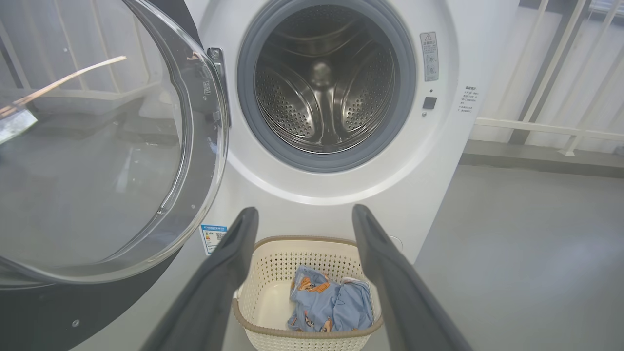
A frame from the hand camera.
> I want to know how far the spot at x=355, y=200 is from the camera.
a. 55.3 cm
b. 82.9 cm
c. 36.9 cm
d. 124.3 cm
a
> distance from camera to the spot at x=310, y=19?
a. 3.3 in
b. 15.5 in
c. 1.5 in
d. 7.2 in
b
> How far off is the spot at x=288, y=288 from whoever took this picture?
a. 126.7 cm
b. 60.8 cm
b
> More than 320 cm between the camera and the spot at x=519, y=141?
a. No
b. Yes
a
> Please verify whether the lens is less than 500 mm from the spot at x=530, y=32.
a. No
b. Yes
a
